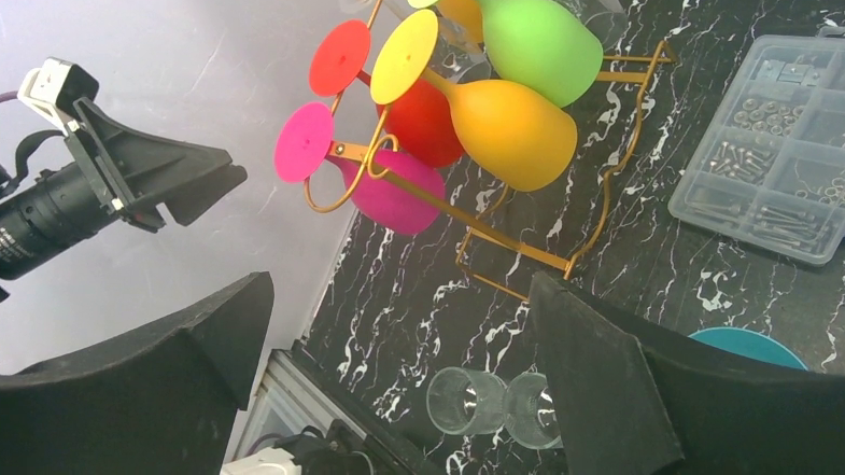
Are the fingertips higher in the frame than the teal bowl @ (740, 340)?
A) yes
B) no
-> A
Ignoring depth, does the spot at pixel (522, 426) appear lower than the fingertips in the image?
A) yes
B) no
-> A
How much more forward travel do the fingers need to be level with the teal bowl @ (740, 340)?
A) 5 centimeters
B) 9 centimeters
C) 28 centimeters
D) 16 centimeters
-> A
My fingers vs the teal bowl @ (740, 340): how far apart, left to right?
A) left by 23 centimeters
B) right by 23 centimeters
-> B
